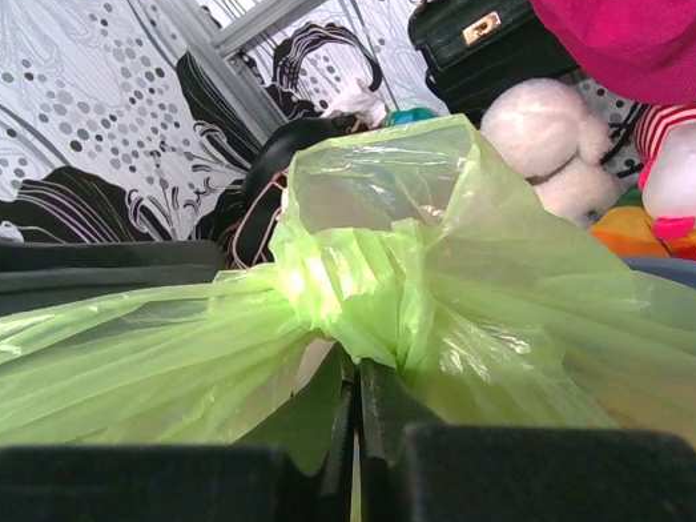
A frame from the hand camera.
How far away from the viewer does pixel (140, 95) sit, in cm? around 75.7 cm
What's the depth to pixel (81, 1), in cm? around 70.7 cm
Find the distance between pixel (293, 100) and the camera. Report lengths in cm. around 86.6 cm
